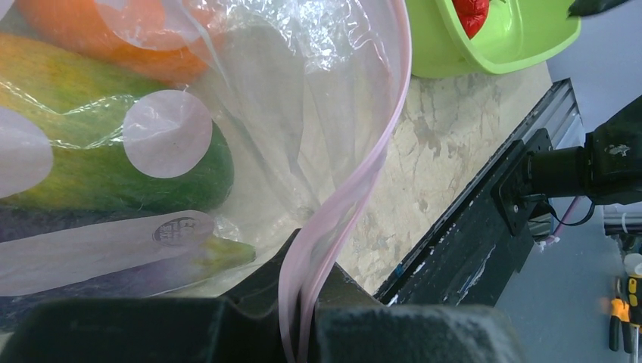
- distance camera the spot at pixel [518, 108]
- 47.1 cm
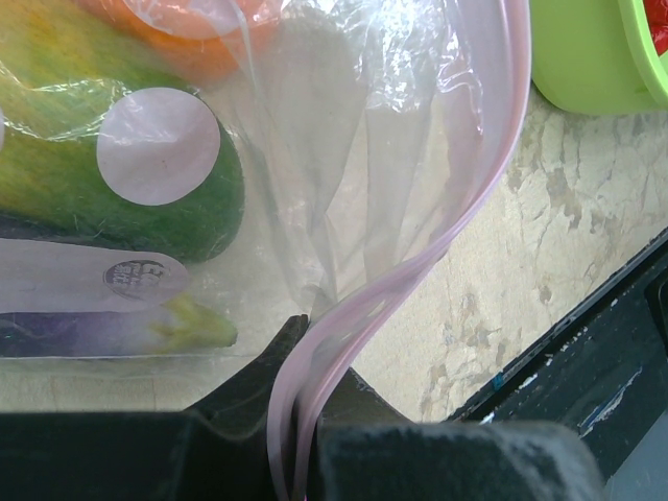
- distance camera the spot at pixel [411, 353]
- 24.0 cm
